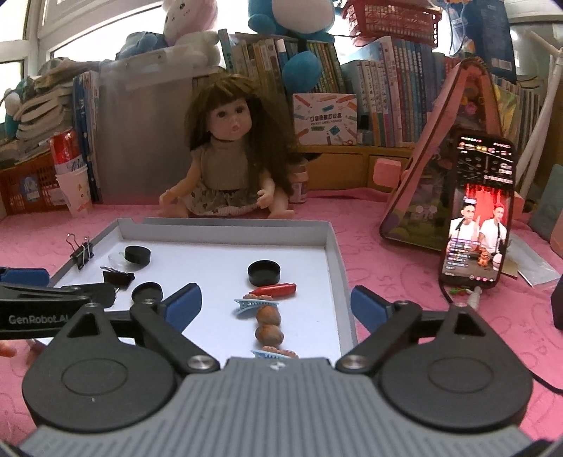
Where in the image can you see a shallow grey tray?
[338, 260]

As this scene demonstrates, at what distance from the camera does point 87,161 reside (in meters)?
0.446

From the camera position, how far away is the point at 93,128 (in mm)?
432

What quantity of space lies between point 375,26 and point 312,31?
0.443ft

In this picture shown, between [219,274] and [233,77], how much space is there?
0.907 ft

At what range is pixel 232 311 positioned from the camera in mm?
231

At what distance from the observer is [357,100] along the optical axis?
1.460 feet

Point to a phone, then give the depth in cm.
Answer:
(475, 218), 22.5 cm

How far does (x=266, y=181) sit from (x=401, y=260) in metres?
0.224

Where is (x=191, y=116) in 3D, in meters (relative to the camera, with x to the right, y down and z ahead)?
(-0.134, -0.166, 0.363)

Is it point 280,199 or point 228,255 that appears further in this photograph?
point 280,199

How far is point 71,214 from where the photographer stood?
0.430 meters

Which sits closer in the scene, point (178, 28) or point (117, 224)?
point (117, 224)

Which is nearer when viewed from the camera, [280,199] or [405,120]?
[280,199]

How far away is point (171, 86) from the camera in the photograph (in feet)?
1.398

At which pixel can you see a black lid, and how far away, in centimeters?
[264, 272], 26.8 centimeters

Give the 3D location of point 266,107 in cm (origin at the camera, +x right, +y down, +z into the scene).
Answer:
(-1.9, -17.9, 37.6)

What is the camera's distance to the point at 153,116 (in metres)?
0.446

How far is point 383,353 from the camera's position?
5.9cm

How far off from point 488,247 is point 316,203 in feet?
0.968
